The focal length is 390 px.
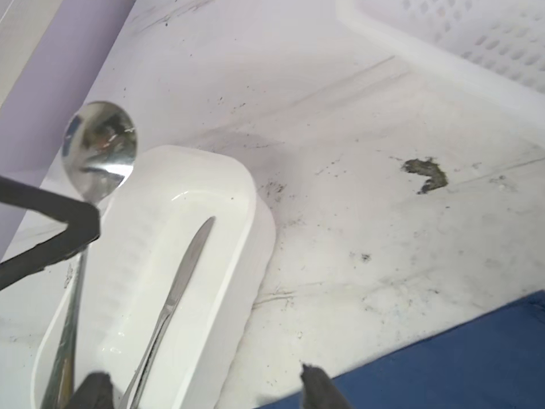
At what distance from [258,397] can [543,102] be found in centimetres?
24.4

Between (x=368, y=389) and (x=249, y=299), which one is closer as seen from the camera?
(x=368, y=389)

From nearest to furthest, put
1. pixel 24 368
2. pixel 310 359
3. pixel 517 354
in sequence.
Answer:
pixel 517 354, pixel 310 359, pixel 24 368

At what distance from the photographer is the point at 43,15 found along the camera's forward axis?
43.5 cm

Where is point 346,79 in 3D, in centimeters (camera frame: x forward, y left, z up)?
(37.4, -6.7, 11.1)

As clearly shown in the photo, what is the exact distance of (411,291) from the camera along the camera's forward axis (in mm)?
287

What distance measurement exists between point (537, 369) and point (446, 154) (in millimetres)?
134

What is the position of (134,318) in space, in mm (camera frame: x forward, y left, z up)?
(377, 139, -106)

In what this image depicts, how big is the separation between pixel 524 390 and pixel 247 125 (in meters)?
0.284

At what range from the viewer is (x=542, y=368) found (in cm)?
24.5

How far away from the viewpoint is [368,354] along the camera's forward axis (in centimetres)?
28.3

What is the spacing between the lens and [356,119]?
0.354 m

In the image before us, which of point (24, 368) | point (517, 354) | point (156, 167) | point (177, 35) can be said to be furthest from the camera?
point (177, 35)

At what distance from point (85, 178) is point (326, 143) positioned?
9.09 inches

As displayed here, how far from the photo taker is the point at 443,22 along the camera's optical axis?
12.51 inches

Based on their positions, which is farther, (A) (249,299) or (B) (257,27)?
(B) (257,27)

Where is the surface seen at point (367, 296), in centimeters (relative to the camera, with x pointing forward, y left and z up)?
(29.7, -6.3, -5.9)

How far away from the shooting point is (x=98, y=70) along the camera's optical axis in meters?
0.641

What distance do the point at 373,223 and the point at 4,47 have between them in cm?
43.6

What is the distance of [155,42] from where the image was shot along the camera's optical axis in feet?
1.807

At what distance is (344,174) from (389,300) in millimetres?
99

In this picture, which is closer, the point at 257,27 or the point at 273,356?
the point at 273,356

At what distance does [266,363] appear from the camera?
1.012 ft
